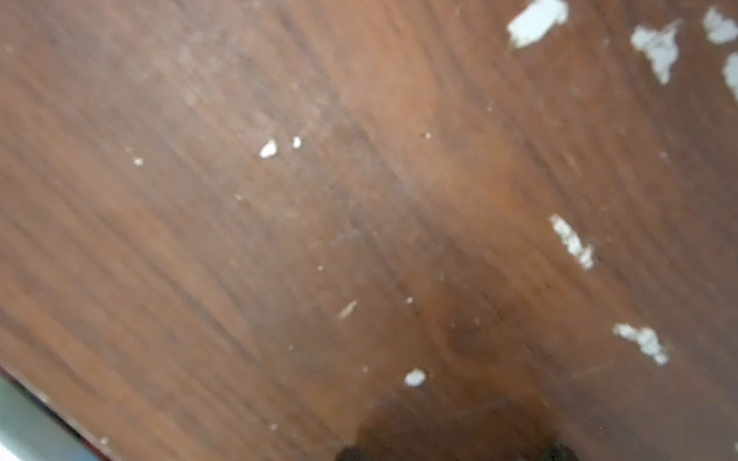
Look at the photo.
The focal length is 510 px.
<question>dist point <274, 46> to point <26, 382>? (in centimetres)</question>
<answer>About 7.6 cm.</answer>
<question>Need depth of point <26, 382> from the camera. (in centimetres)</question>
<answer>About 10.8 cm.</answer>
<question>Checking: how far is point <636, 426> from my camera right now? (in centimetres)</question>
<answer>About 8.9 cm.</answer>
